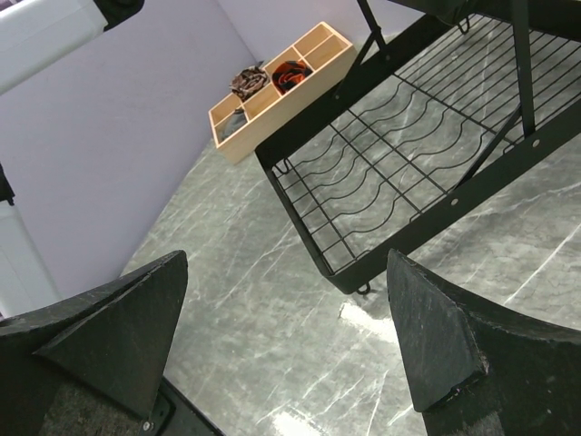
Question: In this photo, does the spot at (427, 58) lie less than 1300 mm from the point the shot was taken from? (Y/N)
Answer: Y

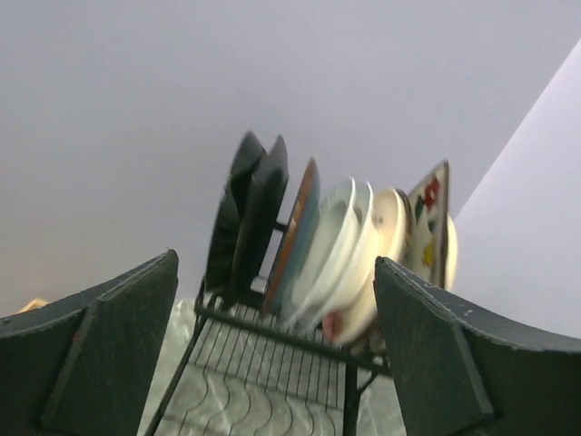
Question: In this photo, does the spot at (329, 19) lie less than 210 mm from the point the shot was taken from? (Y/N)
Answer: N

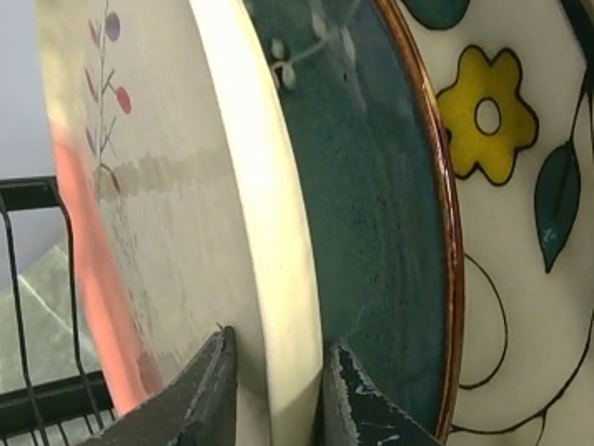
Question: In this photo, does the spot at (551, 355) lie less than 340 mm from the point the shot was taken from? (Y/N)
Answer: Y

